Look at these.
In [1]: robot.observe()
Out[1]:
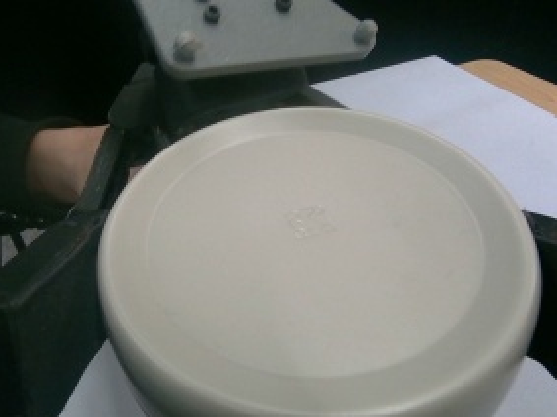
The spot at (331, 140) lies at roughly 3.8 inches from the camera.
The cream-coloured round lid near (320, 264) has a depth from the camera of 3.0 inches.
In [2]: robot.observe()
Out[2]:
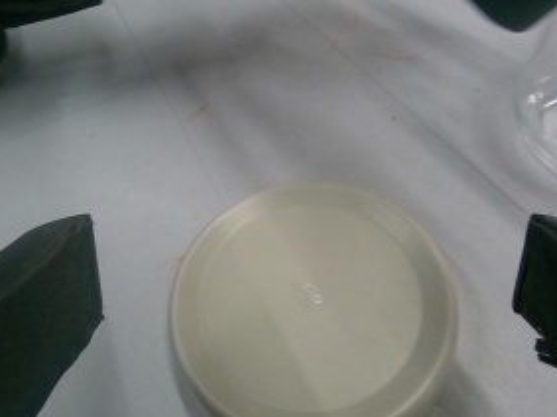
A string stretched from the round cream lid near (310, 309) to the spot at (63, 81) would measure 7.9 inches.
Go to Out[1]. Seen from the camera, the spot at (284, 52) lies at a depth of 4.5 inches.
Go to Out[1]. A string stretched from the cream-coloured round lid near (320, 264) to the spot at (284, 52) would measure 2.6 inches.
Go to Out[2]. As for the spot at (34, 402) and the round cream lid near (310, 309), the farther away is the round cream lid near (310, 309).
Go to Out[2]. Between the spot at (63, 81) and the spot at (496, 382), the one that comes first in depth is the spot at (496, 382).
